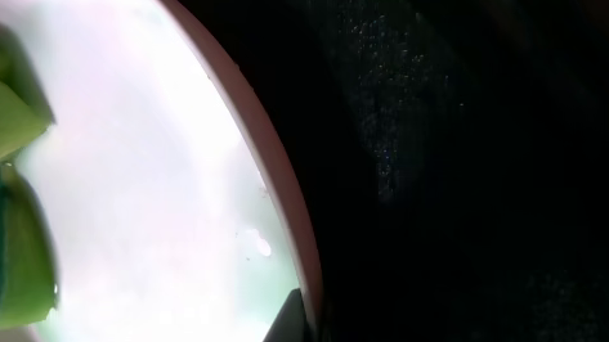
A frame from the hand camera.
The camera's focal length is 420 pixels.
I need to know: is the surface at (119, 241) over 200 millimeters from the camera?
nope
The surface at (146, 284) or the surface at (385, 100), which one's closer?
the surface at (385, 100)
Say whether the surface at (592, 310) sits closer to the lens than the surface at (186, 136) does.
yep
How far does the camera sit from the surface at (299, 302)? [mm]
83 millimeters
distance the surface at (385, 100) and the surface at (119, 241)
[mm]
94 millimeters
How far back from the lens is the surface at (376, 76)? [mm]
86 millimeters
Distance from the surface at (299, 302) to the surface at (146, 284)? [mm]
66 millimeters
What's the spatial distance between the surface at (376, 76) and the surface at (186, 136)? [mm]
50 millimeters
